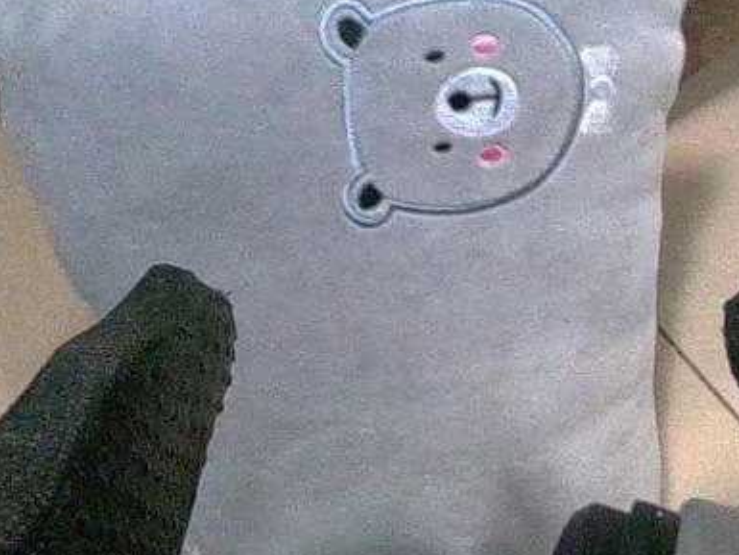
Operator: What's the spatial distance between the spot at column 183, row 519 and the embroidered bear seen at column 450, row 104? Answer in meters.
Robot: ~0.170m
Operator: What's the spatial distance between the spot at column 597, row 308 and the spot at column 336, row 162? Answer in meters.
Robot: ~0.115m
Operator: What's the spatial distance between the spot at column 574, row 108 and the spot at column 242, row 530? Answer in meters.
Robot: ~0.222m
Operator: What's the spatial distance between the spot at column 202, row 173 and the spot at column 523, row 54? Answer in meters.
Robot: ~0.104m
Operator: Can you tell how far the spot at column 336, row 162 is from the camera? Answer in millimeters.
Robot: ~233mm
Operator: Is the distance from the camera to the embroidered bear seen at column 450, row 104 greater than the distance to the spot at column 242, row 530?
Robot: nope
